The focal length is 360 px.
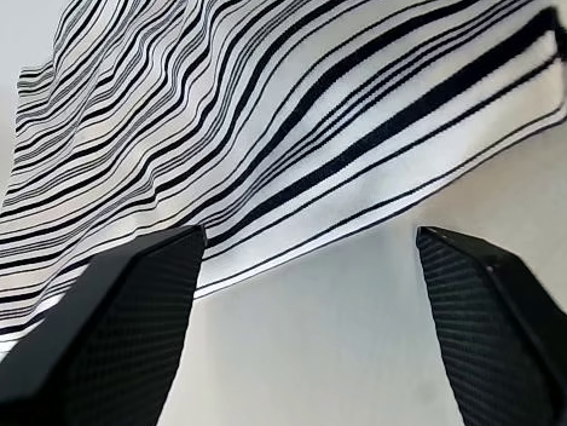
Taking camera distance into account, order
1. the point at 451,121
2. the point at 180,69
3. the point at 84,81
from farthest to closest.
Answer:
the point at 84,81 > the point at 180,69 > the point at 451,121

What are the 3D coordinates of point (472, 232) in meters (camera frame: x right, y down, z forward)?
(0.046, 0.005, 0.085)

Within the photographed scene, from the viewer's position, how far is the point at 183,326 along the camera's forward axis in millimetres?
89

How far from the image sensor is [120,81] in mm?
219

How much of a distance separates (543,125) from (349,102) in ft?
0.155

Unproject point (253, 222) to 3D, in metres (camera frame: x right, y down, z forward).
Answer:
(-0.010, 0.003, 0.124)

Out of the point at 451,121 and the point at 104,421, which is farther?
the point at 451,121

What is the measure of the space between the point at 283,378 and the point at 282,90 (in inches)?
3.70

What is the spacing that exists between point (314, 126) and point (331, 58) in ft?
0.064

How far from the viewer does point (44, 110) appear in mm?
290

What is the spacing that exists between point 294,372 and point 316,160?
0.069 meters

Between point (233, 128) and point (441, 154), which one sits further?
point (233, 128)

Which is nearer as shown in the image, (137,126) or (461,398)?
(461,398)

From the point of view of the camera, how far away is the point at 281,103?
118mm

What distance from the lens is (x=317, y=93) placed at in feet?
0.352

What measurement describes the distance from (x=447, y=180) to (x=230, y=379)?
0.338ft

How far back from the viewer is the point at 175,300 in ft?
0.281

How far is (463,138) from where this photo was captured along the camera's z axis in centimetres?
8.3

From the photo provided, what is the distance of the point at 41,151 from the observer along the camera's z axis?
0.890ft

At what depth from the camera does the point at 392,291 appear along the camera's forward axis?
9.9 cm

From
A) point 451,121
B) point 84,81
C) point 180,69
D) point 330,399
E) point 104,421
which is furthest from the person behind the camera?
point 84,81

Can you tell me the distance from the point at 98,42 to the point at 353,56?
0.709 feet

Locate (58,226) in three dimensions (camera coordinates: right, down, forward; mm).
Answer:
(-129, 8, 227)
